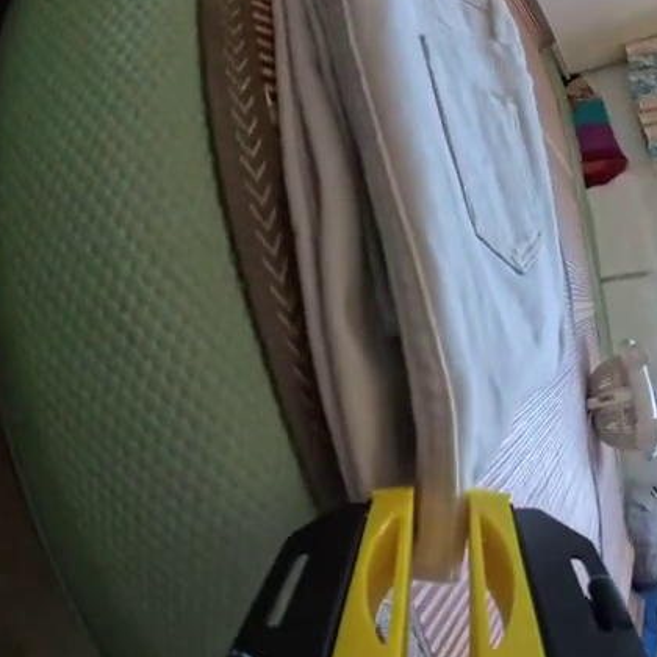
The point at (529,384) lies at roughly 14 inches from the camera.
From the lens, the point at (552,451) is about 24 inches away.
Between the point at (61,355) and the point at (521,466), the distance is 19 inches.
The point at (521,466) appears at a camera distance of 19 inches.
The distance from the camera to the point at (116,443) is 9 inches.
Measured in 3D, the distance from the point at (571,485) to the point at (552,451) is 6 inches.
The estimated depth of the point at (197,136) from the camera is 10 inches.
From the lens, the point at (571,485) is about 27 inches away.
